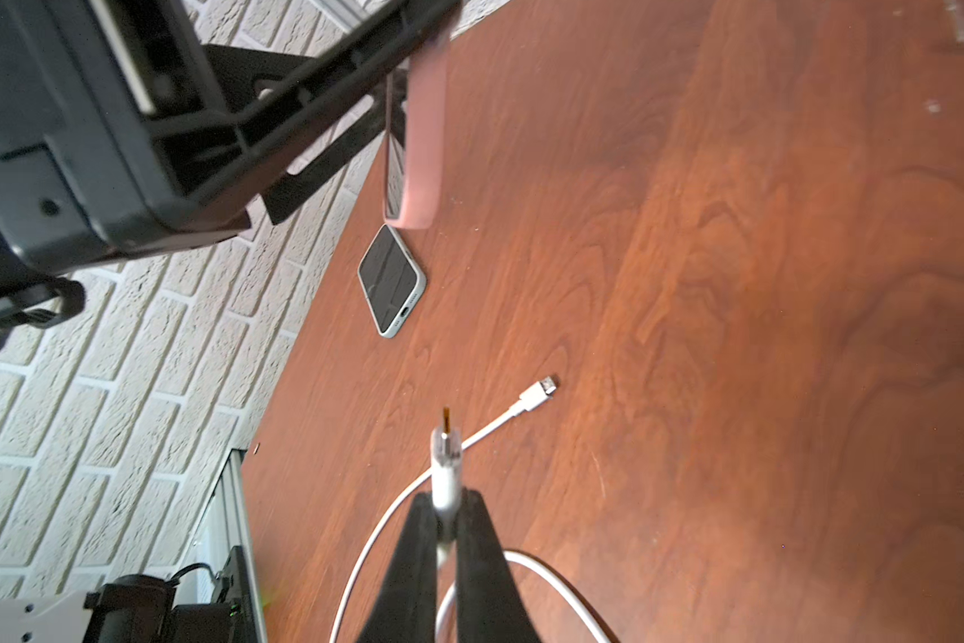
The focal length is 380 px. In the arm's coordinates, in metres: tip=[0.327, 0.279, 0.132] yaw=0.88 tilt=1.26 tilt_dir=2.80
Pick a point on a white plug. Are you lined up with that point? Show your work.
White plug: at (447, 464)
Going straight down, the gripper lands at: (658, 551)
Offset right in the picture ≈ 0.013 m, after correcting for the viewing angle (in raw pixels, the point is left of the landing spot)
Offset up in the picture ≈ 0.007 m
Picture right, in the arm's axes = (cos(yaw), sin(yaw)) = (cos(0.88), sin(0.88)) = (0.637, 0.771)
Picture up, in the arm's axes = (-sin(yaw), cos(yaw)) = (-0.771, 0.637)
Move = offset right × picture right + offset up × picture up = 0.013 × (0.637, 0.771) + 0.007 × (-0.771, 0.637) = (0.003, 0.014) m
Goal = tip + move = (0.327, 0.279) + (0.003, 0.014) = (0.330, 0.293) m
Length of the move = √(0.003² + 0.014²) = 0.014 m
Lined up (within 0.02 m)? 0.014 < 0.02, so yes
